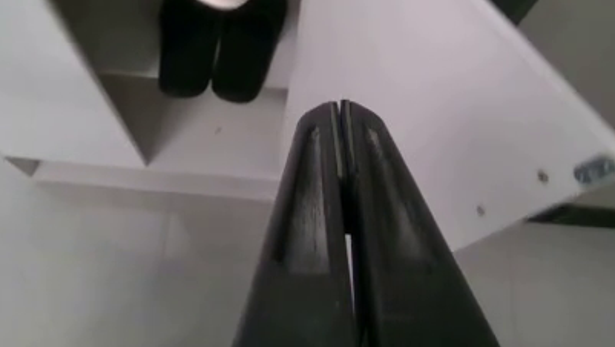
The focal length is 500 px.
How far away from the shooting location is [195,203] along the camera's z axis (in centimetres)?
105.1

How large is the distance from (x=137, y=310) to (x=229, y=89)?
52.8 cm

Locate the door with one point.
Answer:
(431, 86)

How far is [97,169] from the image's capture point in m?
1.053

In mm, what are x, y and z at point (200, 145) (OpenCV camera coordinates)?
(-207, -55, 951)

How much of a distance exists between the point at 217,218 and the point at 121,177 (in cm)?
22.2

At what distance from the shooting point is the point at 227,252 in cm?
104.2

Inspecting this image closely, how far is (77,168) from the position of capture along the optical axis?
1.050 metres

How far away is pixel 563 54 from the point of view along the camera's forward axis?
1.558ft

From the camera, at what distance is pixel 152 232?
3.415 ft

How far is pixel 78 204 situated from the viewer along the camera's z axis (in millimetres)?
1038

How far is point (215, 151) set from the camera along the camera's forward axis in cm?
95.0

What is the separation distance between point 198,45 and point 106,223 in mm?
486

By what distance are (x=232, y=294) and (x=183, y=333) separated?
12.2 centimetres

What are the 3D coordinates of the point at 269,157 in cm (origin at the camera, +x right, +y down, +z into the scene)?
(-7.5, -3.2, 95.2)
